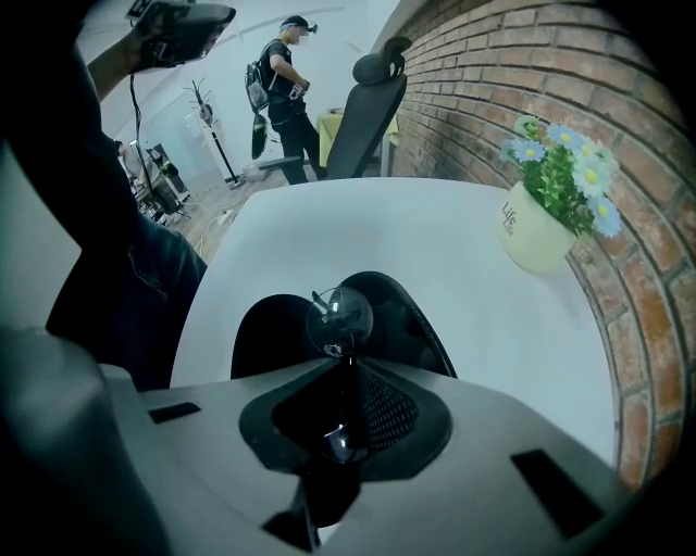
Compute the depth of the point at column 314, row 216 in camera coordinates. I need it in cm. Answer in JSON.
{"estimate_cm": 23.0}
Compute the depth of the point at column 368, row 262 in camera coordinates. I need it in cm. Answer in JSON.
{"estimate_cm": 17.9}
Compute the depth of the point at column 319, row 216 in camera coordinates. I need it in cm. Answer in JSON.
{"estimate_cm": 23.0}
Compute the depth of the point at column 468, row 264 in camera coordinates. I need it in cm. Answer in JSON.
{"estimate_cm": 16.9}
Compute the depth of the point at column 356, row 159 in camera coordinates. I need it in cm. Answer in JSON.
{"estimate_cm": 48.3}
